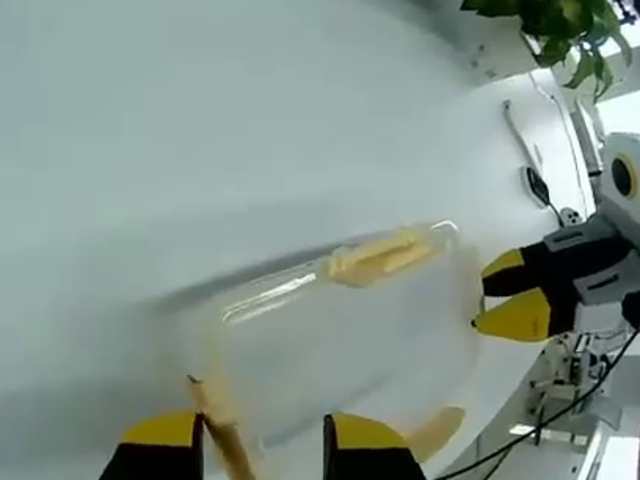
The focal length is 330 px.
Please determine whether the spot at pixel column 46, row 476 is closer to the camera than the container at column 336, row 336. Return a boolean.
true

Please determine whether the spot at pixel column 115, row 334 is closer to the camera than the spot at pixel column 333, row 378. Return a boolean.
true

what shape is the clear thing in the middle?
it's roughly a rectangle with rounded corners.

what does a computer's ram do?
it holds the data and programs the computer is using right now so it can get to them quickly.

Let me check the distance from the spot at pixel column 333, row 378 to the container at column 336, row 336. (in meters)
~0.029 m

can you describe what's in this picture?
a robot's black and yellow gripper fingers are near a clear item with tan pieces around it, with another robot arm off to the right and a green plant in the top corner.

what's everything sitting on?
a smooth white tabletop

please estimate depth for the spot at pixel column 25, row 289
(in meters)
~0.117 m

